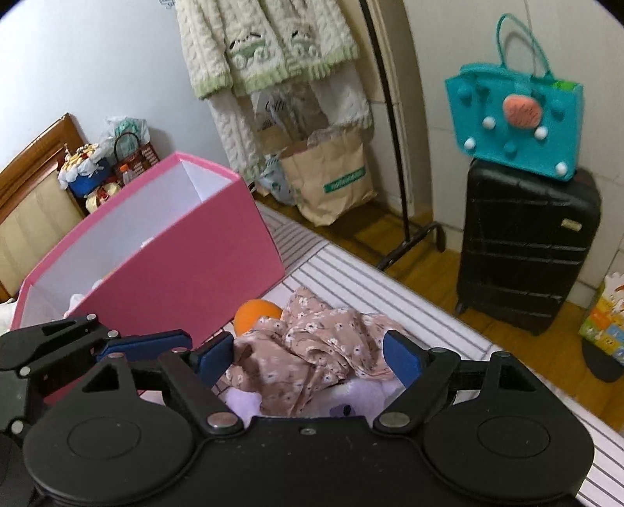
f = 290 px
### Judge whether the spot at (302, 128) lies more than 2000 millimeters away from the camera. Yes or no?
no

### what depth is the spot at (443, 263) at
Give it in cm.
approx. 103.9 centimeters

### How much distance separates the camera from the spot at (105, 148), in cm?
approx. 94.1 centimeters

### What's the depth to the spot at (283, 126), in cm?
approx. 132.7 centimeters

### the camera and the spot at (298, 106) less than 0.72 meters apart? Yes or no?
no

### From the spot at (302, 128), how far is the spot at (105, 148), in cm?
approx. 93.9 centimeters

